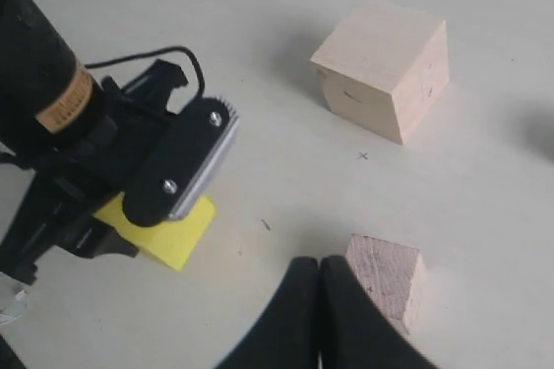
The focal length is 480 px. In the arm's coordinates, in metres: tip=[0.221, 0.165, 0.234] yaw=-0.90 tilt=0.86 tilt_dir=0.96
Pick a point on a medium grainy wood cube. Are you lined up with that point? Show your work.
Medium grainy wood cube: pixel (381, 64)
Where the gripper would land if lowered straight down: (421, 364)
Offset right in the picture ~ -0.005 m
Offset up in the picture ~ 0.209 m
Picture right, in the arm's axes = (cos(yaw), sin(yaw)) = (cos(-0.90), sin(-0.90)) = (0.622, -0.783)
Picture up, in the arm's axes = (-sin(yaw), cos(yaw)) = (0.783, 0.622)
Move = offset right * picture right + offset up * picture up = -0.005 * (0.622, -0.783) + 0.209 * (0.783, 0.622) = (0.161, 0.134) m
New position = tip + move = (0.221, 0.165) + (0.161, 0.134) = (0.382, 0.299) m
Distance to move = sqrt(0.161**2 + 0.134**2) = 0.209 m
Lined up (within 0.02 m)? 0.209 >= 0.02, so no
